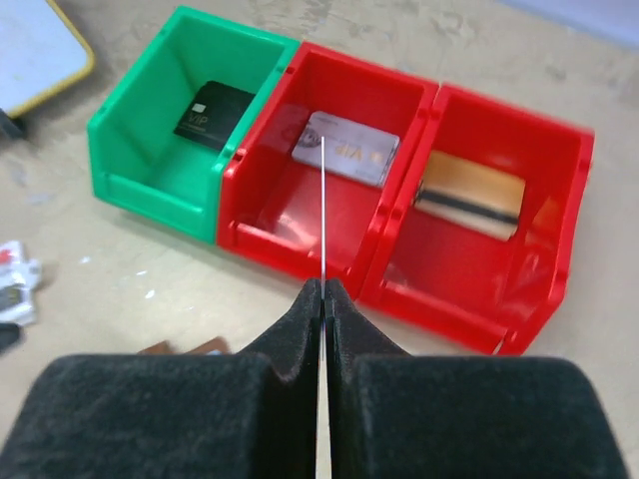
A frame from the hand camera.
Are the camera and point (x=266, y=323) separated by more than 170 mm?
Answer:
Yes.
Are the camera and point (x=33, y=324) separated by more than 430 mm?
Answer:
No.
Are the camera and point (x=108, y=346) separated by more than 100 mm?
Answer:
Yes.
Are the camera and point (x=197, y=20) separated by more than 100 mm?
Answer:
Yes.
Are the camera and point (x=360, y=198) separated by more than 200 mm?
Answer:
Yes.
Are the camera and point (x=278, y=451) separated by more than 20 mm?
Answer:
Yes.
